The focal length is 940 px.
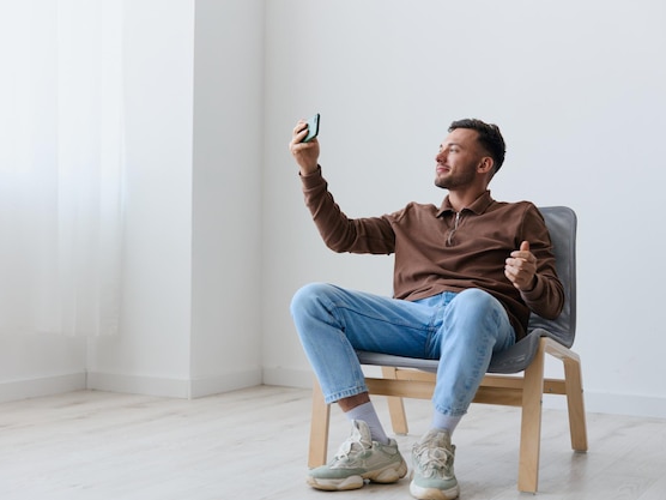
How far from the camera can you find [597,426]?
117 inches

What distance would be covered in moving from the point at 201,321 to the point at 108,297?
0.37 meters

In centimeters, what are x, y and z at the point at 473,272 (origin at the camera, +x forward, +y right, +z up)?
(227, 34, -6)

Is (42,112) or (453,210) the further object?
(42,112)

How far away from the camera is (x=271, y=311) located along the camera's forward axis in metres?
3.90

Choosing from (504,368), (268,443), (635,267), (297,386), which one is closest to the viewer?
(504,368)

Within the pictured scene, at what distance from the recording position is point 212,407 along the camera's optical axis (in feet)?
10.7

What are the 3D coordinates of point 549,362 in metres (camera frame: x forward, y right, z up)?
(3.33, 0.77, -0.40)

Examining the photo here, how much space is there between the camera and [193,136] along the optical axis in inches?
137

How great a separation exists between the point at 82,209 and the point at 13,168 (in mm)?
355

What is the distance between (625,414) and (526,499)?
1347mm

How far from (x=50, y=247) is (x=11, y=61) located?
25.8 inches

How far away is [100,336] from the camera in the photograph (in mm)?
3582

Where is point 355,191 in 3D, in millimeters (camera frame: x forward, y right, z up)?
(3721, 88, 234)

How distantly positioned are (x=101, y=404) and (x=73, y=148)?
3.08 ft

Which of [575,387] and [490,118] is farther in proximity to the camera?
[490,118]

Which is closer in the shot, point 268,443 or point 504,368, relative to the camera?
point 504,368

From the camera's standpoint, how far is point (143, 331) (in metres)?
3.57

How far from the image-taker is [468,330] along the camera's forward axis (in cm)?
197

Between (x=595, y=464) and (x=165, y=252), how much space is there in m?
1.82

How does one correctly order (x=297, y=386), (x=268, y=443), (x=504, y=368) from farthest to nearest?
(x=297, y=386) → (x=268, y=443) → (x=504, y=368)

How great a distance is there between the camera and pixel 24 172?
127 inches

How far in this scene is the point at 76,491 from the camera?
200 centimetres
